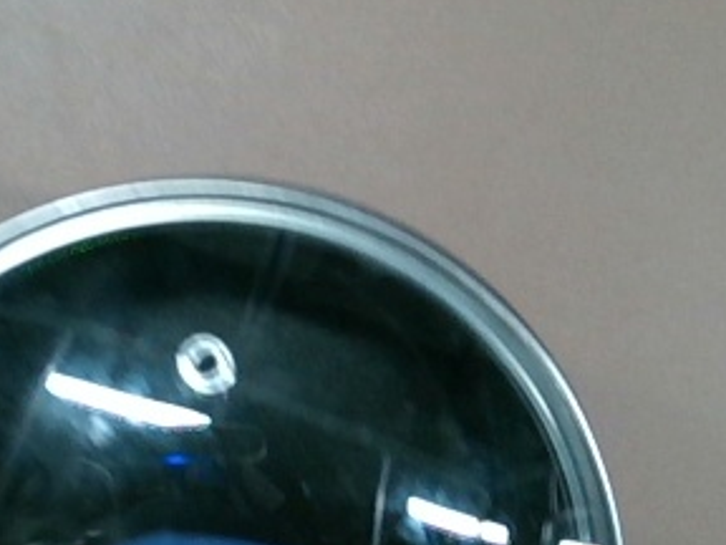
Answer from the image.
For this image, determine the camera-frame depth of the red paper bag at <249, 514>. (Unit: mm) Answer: Red paper bag not visible.
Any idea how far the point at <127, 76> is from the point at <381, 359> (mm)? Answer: 133 millimeters.
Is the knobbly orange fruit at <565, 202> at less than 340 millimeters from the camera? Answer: No knobbly orange fruit visible.
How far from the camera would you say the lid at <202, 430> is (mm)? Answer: 178 millimeters.
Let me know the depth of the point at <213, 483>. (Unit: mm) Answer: 178 millimeters.
